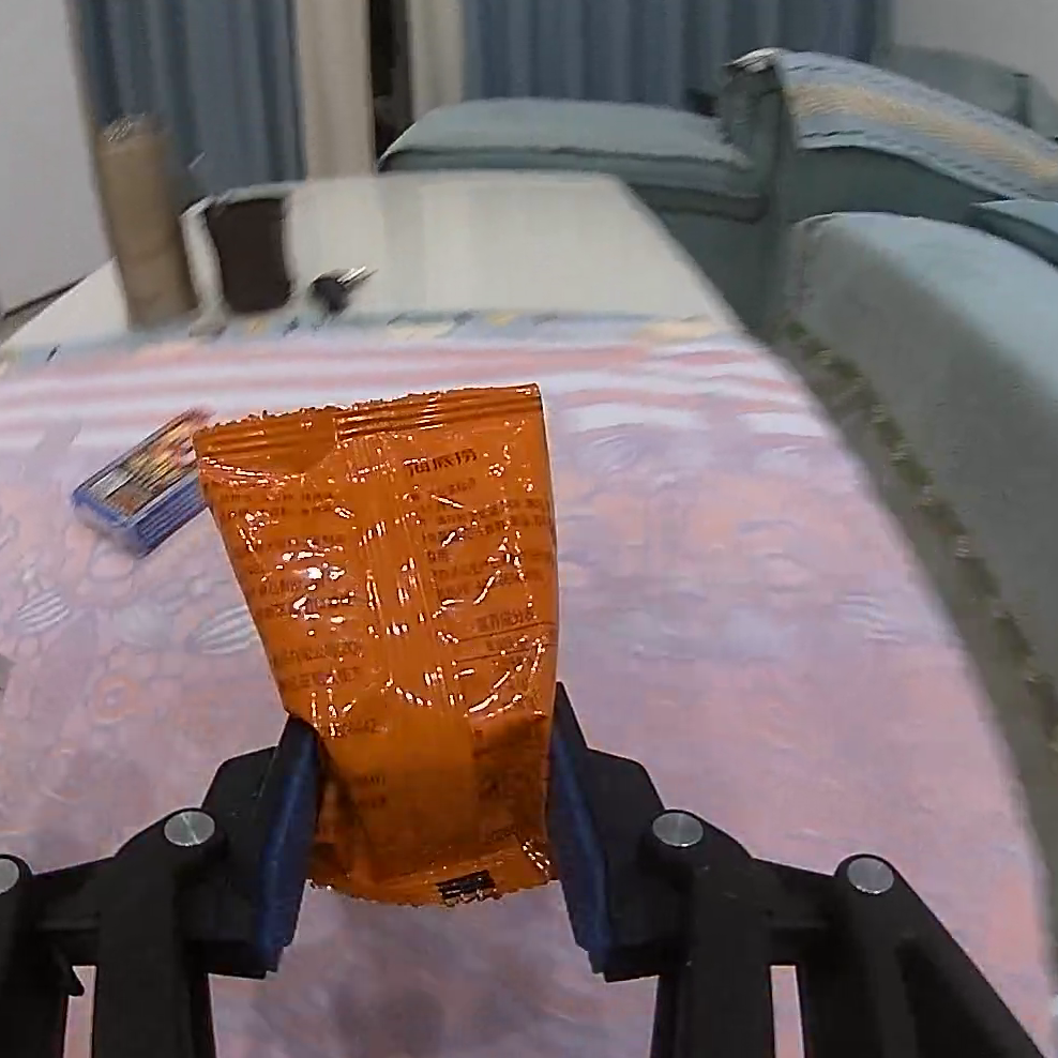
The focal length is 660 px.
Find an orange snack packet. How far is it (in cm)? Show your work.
Position in the image: (396, 590)
Opposite edges: (270, 669), (558, 635)
Span in the image = sqrt((558 - 270)^2 + (669 - 635)^2) = 290 px
Actual span ≈ 4.8 cm
Distance from the camera = focal length * actual span / span in the image = 660 * 4.8 / 290 = 10.9 cm
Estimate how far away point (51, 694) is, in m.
0.23
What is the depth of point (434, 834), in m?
0.11
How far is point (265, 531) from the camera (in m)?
0.11
